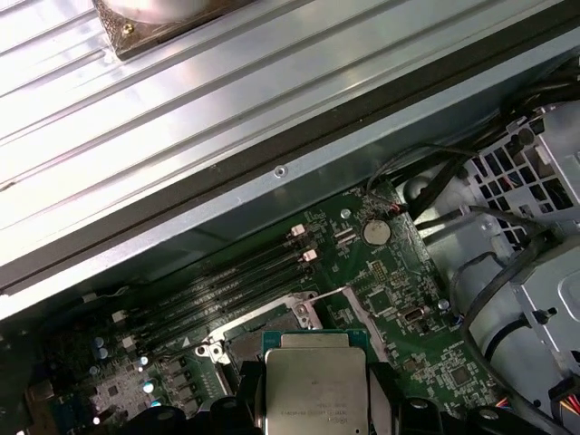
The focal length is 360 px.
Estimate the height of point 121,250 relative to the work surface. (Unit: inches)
Its height is 6.6 inches.
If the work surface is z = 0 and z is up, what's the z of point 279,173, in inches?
It's 6.6 inches up.
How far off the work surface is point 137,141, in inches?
It's 0.0 inches up.
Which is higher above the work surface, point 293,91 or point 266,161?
It's point 266,161.
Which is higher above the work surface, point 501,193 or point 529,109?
Point 529,109 is higher.
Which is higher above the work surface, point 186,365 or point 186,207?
Point 186,207 is higher.
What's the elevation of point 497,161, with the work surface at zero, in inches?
Its height is 2.0 inches.
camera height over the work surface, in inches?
The camera is at 11.8 inches.
